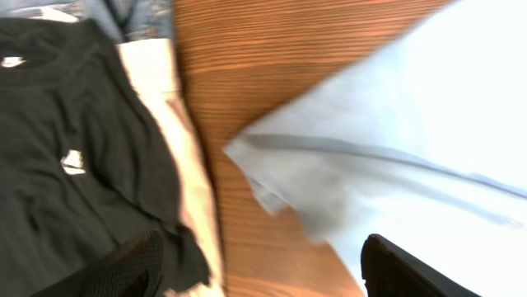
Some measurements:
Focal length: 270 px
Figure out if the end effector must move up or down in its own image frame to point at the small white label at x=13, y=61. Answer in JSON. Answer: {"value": "up"}
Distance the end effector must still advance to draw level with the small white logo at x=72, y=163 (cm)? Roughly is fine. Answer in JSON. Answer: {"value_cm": 14}
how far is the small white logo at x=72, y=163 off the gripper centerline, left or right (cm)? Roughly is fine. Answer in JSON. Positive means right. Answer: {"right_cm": -17}
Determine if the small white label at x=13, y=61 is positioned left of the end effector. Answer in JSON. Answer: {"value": true}
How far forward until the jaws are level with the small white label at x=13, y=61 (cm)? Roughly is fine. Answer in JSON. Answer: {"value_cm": 18}
